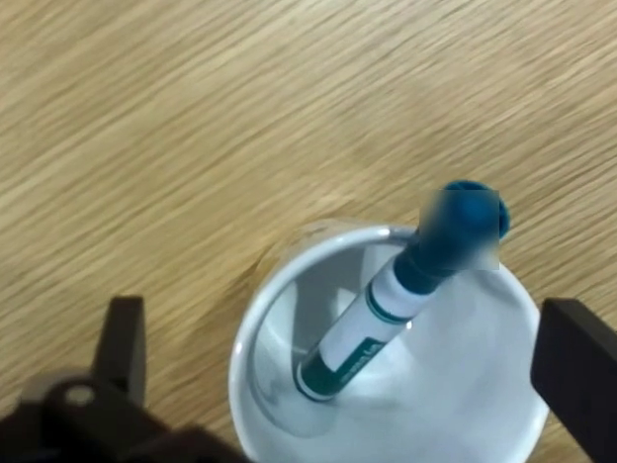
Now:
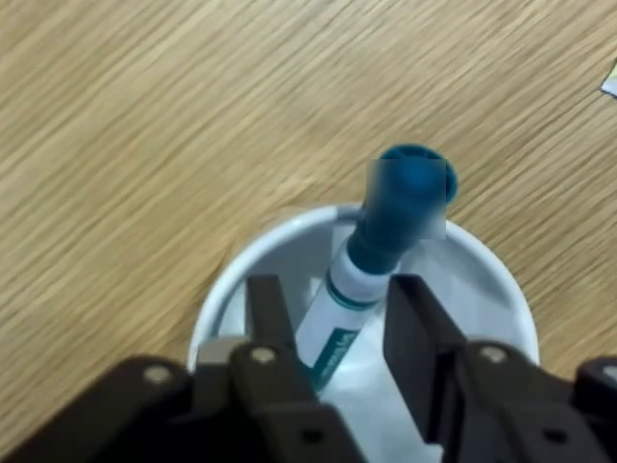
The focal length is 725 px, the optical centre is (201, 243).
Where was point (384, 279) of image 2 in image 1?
[423, 299]
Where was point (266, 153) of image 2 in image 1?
[313, 166]
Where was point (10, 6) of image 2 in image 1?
out of view
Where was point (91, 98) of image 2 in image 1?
[157, 92]
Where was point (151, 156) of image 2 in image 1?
[205, 154]
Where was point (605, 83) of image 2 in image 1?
out of view
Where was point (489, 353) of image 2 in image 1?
on the gripper
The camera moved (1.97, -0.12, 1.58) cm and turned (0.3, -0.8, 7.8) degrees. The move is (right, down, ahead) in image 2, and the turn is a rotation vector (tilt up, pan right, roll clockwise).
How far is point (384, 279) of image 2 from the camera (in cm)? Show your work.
In image 1: (423, 299)
Lens distortion: small
With the camera's turn undone = (423, 299) rotated by (-0.3, 0.8, -7.8) degrees = (440, 272)
Shift in x = 440 − 384 = 56 px
Pixels from centre = 440 − 201 = 239 px
Depth = (focal length × move right − pixels from centre × move ahead) / shift = (725 × 1.97 − 239 × 1.58) / 56 = (1428.25 − 377.62) / 56 = 1050.63 / 56 = 18.8 cm
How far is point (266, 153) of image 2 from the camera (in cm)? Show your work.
In image 1: (313, 166)
Lens distortion: small
With the camera's turn undone = (313, 166) rotated by (-0.3, 0.8, -7.8) degrees = (312, 154)
Shift in x = 312 − 266 = 46 px
Pixels from centre = 312 − 201 = 111 px
Depth = (focal length × move right − pixels from centre × move ahead) / shift = (725 × 1.97 − 111 × 1.58) / 46 = (1428.25 − 175.38) / 46 = 1252.87 / 46 = 27.2 cm
